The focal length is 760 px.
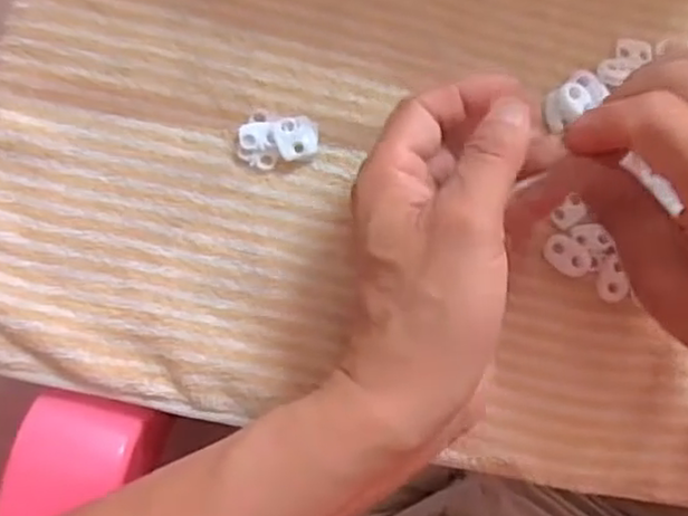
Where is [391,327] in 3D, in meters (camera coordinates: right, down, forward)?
(0.016, 0.024, 0.255)

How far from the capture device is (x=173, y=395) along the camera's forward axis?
1.087 feet

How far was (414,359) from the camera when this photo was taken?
9.78 inches

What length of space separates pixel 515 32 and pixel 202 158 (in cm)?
16.0

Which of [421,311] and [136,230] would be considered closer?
[421,311]

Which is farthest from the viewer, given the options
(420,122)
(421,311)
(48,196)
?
(48,196)

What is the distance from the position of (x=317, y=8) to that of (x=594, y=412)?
8.96 inches

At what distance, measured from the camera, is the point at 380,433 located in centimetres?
25.4

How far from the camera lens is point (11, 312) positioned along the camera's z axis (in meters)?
0.33

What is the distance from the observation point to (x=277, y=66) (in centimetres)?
35.3

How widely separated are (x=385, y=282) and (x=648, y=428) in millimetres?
167

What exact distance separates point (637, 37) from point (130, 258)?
26.3 cm

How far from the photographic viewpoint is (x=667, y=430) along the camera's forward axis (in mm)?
344

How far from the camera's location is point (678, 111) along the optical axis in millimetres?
245

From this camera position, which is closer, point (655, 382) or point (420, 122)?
point (420, 122)

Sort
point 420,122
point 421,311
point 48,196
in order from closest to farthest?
point 421,311 → point 420,122 → point 48,196

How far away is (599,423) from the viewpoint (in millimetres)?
343

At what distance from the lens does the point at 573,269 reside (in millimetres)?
343

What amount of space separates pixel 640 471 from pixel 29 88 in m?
0.32

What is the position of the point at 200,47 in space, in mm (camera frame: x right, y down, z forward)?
(-66, -97, 352)

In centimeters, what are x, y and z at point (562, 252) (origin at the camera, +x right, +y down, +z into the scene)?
(10.0, -0.2, 34.3)

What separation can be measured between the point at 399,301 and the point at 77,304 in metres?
0.15

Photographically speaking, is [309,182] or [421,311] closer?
[421,311]
